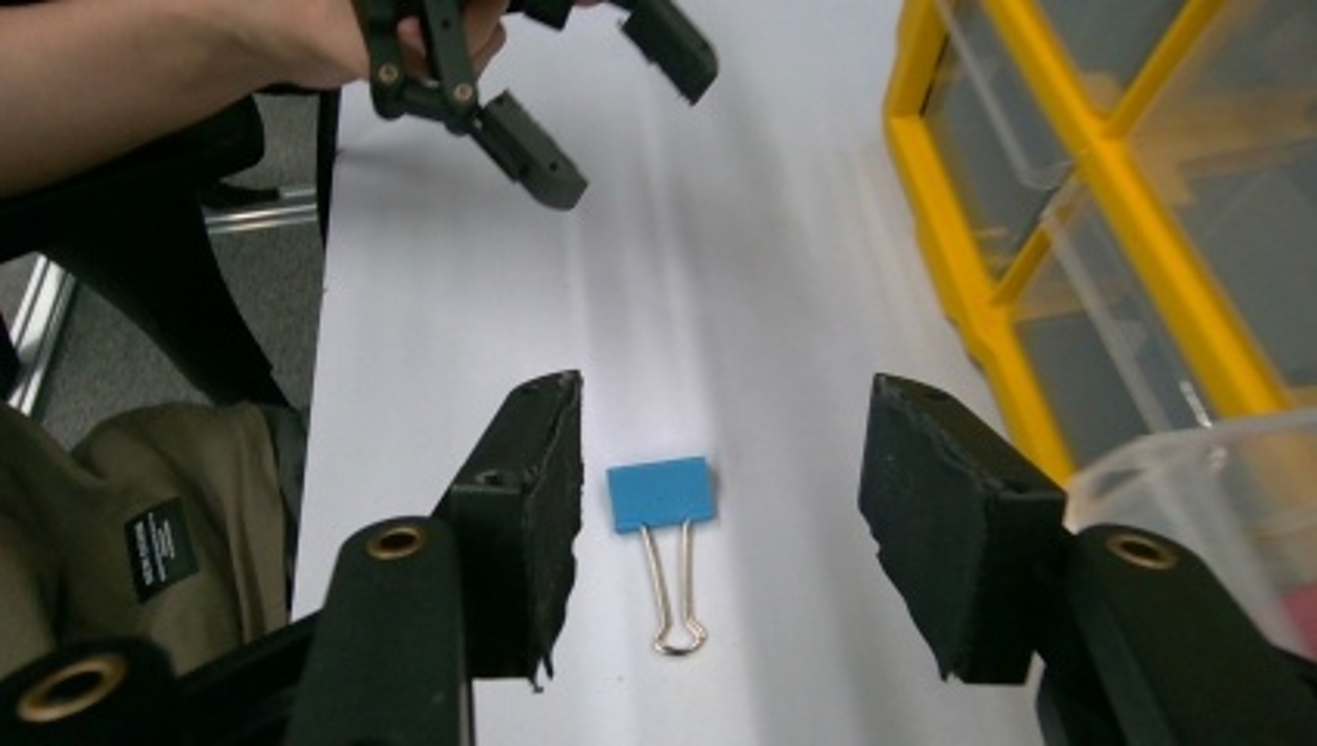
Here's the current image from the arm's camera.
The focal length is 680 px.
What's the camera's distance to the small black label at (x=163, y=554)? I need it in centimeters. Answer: roughly 33.9 centimeters
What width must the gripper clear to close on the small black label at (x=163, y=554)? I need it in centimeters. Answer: roughly 3.0 centimeters
